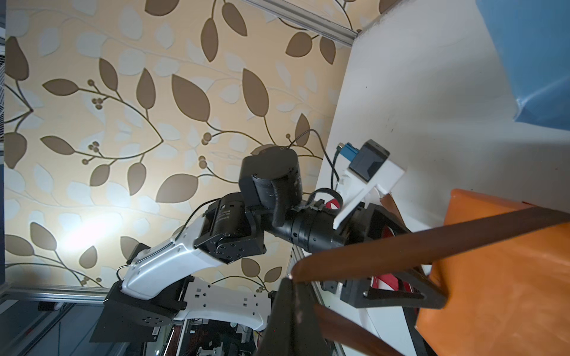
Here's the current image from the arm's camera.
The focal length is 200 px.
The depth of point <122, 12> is sixty centimetres.
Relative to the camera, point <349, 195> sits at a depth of twenty-one centimetres.
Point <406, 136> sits thirty-five centimetres from the camera.
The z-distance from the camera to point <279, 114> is seventy-five centimetres.
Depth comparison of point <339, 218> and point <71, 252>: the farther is point <71, 252>.
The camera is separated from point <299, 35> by seventy centimetres.
